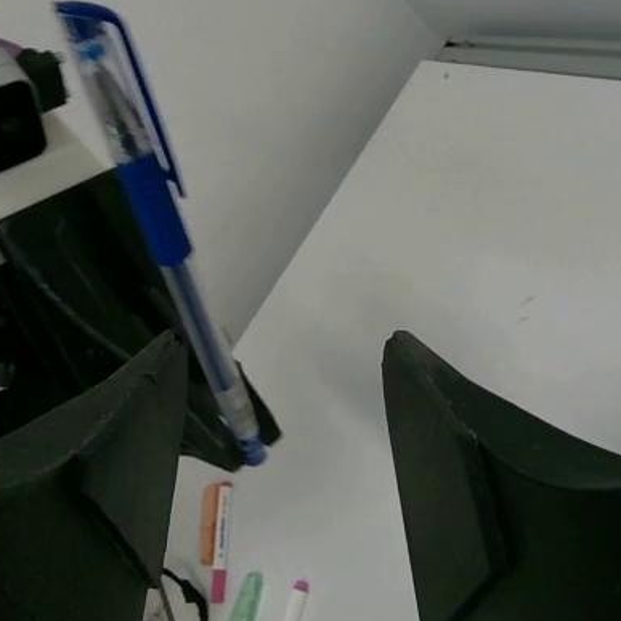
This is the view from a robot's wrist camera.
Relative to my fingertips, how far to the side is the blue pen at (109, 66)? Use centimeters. 3.7 left
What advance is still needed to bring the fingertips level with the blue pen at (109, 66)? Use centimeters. 3.7
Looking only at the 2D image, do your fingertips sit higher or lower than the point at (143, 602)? higher
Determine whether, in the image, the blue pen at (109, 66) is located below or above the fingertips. above
